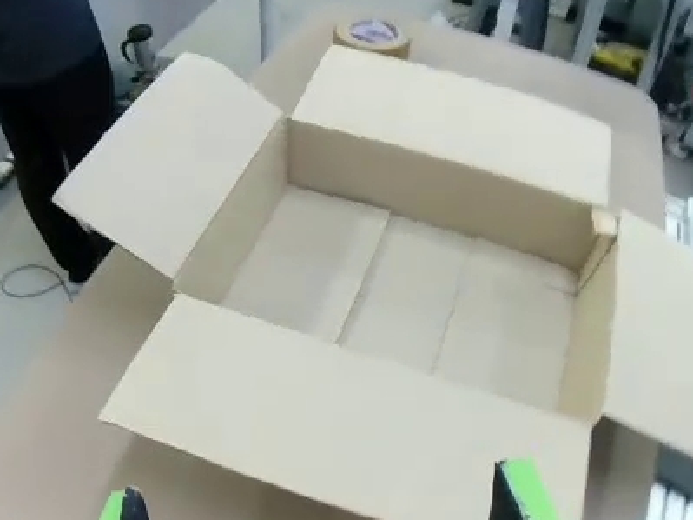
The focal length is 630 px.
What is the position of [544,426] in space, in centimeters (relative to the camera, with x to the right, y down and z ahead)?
(14.9, 12.0, 44.0)

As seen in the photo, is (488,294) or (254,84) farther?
(254,84)

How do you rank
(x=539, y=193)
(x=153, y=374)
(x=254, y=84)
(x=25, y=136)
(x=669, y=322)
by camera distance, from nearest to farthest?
(x=153, y=374), (x=669, y=322), (x=539, y=193), (x=254, y=84), (x=25, y=136)

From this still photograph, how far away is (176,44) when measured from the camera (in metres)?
2.524

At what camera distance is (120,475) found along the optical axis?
488mm

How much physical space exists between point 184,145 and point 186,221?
0.266ft

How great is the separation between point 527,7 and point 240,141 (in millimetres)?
2111

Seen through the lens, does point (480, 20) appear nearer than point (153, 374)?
No

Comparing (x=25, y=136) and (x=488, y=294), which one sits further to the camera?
(x=25, y=136)

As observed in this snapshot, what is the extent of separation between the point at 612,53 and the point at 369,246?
218.4 centimetres

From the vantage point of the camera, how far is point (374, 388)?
1.469 ft

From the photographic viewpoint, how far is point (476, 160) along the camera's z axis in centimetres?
62.8

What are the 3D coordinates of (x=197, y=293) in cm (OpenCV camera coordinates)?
(-13.1, 2.8, 54.2)

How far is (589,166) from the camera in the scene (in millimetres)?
639

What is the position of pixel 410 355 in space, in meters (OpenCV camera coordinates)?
(0.062, 0.090, 0.590)

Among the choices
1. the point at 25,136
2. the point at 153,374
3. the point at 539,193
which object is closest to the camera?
the point at 153,374

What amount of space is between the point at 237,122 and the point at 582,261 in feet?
1.296

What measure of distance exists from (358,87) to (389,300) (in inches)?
9.33

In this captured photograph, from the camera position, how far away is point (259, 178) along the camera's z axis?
626 millimetres

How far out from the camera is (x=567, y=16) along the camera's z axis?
2.882 metres

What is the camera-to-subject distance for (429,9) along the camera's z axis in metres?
2.903

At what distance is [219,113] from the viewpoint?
59.4 cm

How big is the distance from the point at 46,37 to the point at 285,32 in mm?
1800
